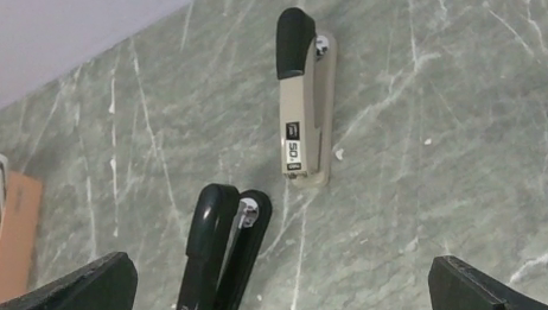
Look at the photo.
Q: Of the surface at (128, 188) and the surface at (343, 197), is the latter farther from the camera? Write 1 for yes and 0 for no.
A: 0
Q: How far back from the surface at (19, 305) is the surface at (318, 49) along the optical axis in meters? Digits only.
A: 0.388
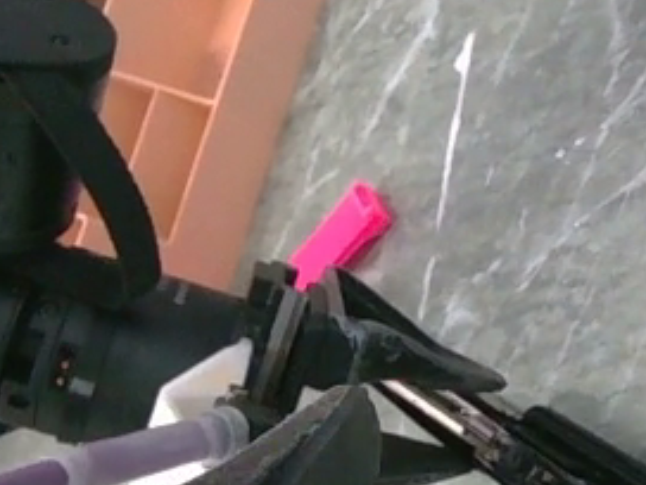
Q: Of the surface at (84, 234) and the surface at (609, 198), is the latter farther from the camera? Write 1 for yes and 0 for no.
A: 0
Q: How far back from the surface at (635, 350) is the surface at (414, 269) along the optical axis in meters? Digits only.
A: 0.115
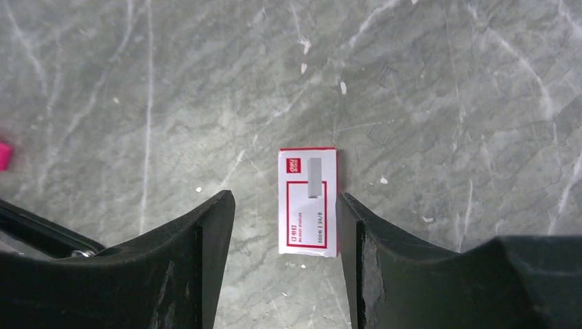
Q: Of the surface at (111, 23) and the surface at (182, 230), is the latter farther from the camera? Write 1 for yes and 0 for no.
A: 0
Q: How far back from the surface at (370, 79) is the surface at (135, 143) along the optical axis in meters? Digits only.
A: 0.043
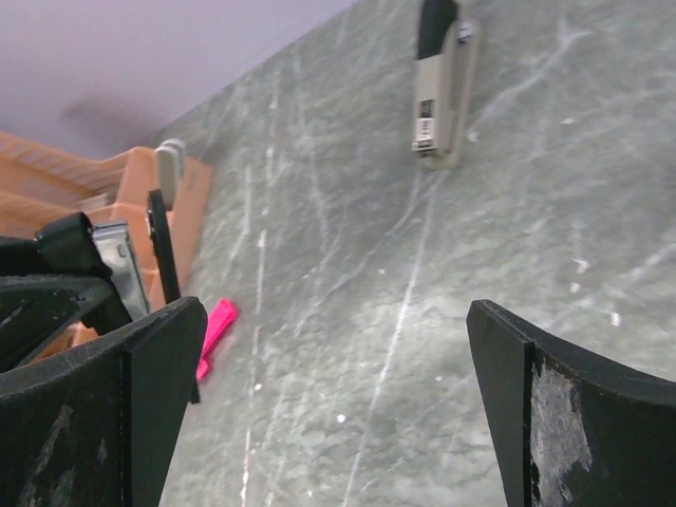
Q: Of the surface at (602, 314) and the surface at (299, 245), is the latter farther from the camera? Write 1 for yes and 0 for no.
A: 1
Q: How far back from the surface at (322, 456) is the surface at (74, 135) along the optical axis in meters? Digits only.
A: 0.466
